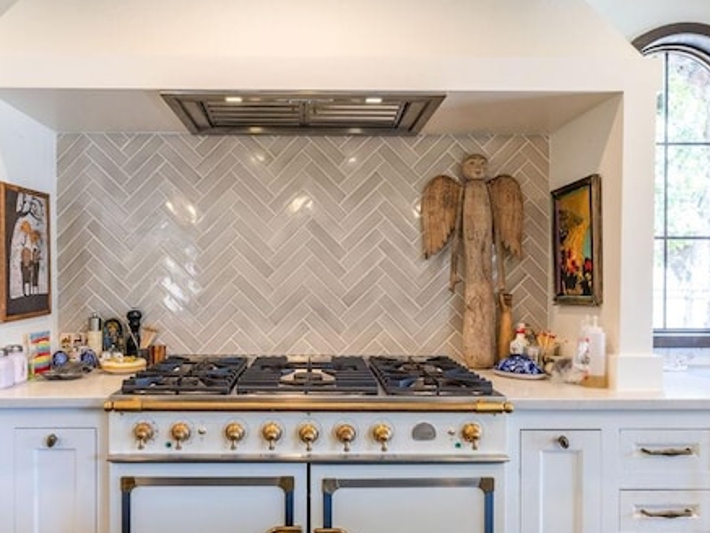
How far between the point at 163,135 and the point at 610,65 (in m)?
1.78

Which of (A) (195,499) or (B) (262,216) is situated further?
(B) (262,216)

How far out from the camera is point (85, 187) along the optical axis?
243 cm

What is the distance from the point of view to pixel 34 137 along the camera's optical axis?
2254mm

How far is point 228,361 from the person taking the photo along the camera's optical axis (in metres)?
2.24

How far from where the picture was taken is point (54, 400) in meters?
1.67

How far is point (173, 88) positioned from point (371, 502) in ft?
5.01

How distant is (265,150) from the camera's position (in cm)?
249

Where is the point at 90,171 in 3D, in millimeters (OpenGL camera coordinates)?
(-1182, 423, -2431)

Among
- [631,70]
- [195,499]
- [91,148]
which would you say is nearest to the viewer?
[195,499]

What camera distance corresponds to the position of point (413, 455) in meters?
1.73

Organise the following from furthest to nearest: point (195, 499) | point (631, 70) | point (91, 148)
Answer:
1. point (91, 148)
2. point (631, 70)
3. point (195, 499)

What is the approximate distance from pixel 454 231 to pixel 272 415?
4.05 feet

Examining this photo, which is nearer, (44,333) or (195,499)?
(195,499)

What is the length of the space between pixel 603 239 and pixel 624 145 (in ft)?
1.10

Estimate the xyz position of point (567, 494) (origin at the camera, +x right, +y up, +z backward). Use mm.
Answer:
(676, -732, -1820)

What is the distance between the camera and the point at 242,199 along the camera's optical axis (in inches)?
97.5

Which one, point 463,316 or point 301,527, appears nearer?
point 301,527

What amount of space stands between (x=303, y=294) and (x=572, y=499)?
130 cm

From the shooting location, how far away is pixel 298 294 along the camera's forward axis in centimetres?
249

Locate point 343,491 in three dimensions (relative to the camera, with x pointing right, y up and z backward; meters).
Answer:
(-0.04, -0.70, -1.72)

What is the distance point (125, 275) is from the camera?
2.43 meters

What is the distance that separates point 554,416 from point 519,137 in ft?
4.30
